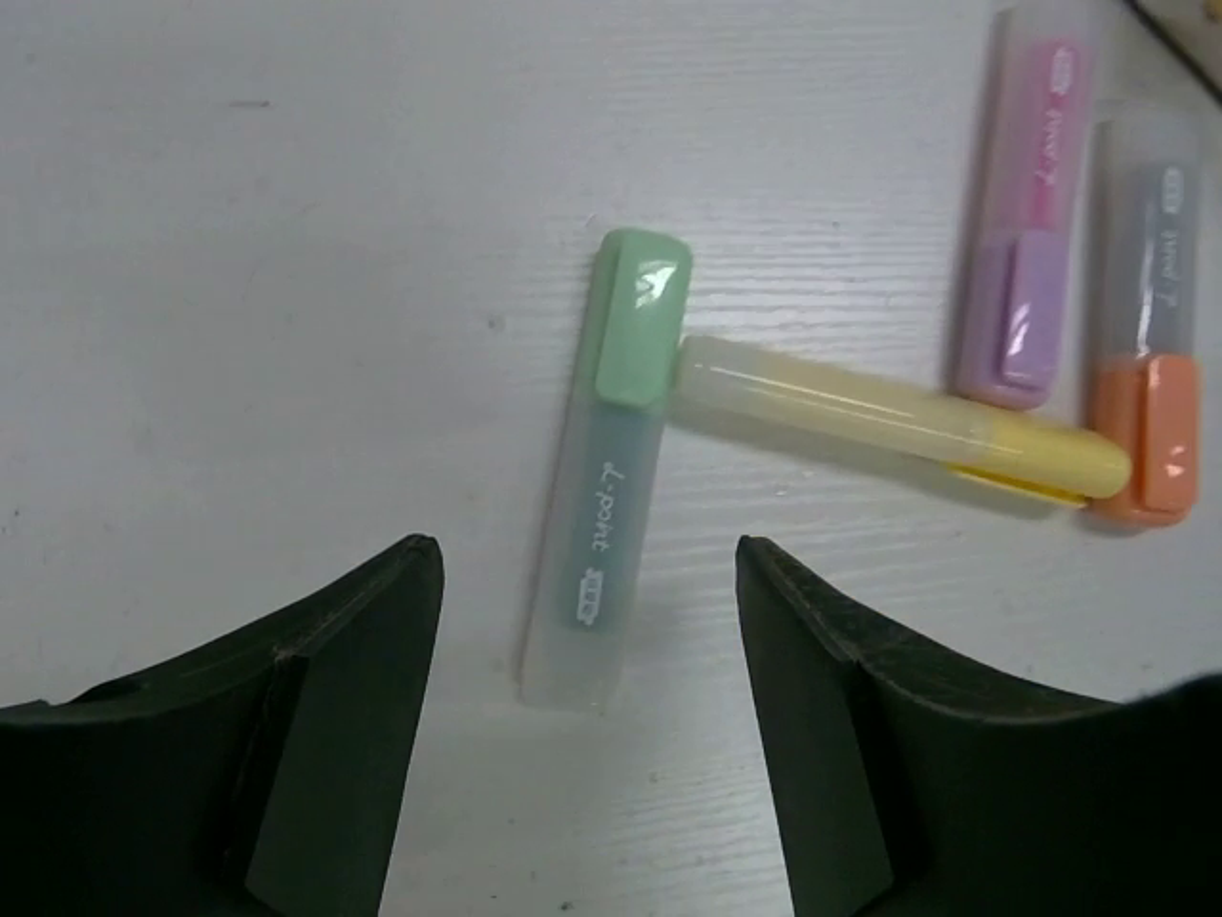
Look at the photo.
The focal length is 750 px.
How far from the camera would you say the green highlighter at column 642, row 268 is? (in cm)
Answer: 18.8 centimeters
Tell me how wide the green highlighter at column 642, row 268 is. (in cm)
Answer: 2.4 centimeters
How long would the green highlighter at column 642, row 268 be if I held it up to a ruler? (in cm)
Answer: 12.3 centimeters
